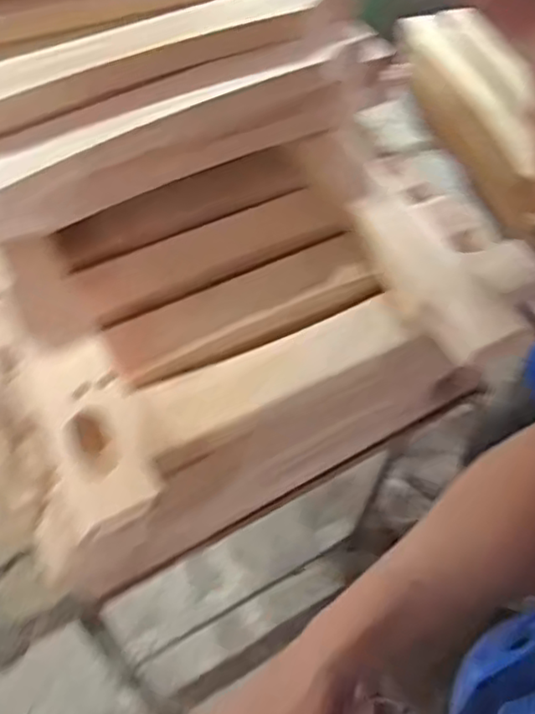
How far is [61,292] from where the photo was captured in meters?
0.609

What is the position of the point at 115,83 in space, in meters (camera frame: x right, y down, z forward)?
(-0.152, -0.273, 0.618)

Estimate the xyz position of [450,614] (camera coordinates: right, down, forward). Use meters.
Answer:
(0.117, 0.164, 0.480)

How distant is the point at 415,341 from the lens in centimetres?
62.9

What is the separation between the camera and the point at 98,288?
62.8cm

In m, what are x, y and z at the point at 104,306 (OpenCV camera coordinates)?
(-0.154, -0.049, 0.613)

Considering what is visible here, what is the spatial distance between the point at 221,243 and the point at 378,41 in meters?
0.279

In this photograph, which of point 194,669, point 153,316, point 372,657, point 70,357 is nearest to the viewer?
point 372,657

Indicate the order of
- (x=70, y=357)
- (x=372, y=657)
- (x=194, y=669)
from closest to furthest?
(x=372, y=657), (x=70, y=357), (x=194, y=669)

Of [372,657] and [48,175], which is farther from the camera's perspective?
[48,175]

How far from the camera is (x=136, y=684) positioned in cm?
133.8

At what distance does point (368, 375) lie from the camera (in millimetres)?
643

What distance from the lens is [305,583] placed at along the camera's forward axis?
146.0 cm

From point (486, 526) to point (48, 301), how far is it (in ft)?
1.300

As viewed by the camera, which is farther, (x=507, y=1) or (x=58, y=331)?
(x=507, y=1)

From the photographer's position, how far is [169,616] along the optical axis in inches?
54.28

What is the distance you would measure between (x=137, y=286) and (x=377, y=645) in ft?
1.188

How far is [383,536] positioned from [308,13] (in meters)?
1.141

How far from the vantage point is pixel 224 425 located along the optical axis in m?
0.576

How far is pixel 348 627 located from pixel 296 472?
0.257m

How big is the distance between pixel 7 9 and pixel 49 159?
26.9 centimetres

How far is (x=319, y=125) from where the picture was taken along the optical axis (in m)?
0.711

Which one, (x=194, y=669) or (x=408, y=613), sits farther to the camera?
(x=194, y=669)
